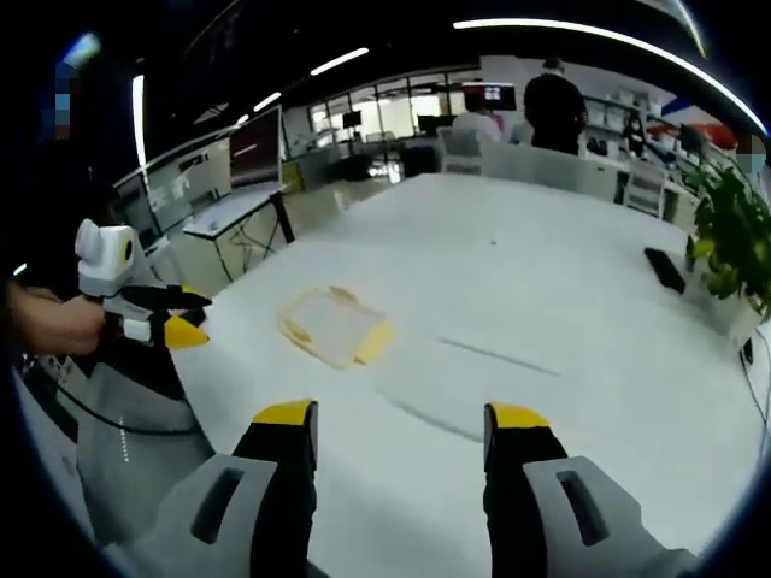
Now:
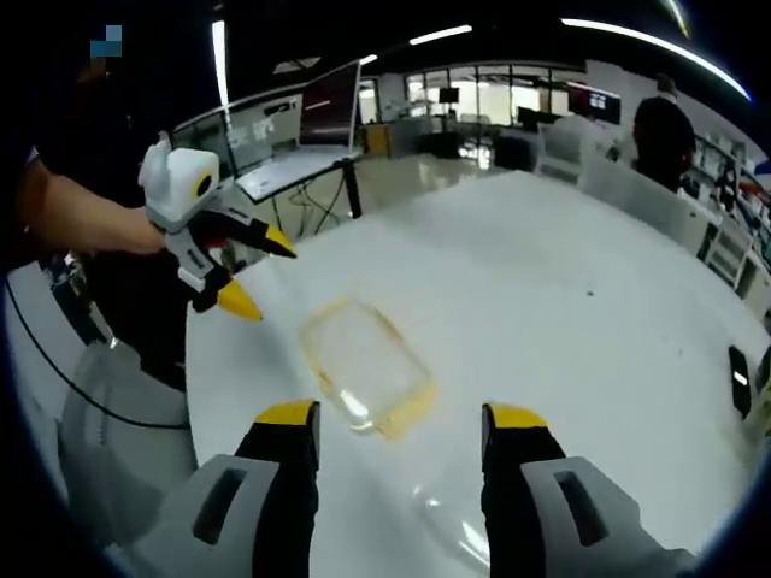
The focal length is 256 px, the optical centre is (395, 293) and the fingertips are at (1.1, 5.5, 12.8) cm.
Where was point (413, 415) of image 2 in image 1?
[378, 343]
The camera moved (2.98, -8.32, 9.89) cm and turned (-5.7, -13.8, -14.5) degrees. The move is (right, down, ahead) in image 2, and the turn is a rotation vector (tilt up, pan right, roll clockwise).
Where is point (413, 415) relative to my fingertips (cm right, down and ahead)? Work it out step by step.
Same point in image 1: (378, 343)
Lens distortion: too large to triangulate
Estimated depth ≈ 23.0 cm
Right of the camera ≈ 1.7 cm
Down from the camera ≈ 12.0 cm
Offset = (right, down, depth) - fingertips = (1.7, 12.0, 23.0) - (1.1, 5.5, 12.8) = (0.6, 6.5, 10.2) cm
Between the fingers? no
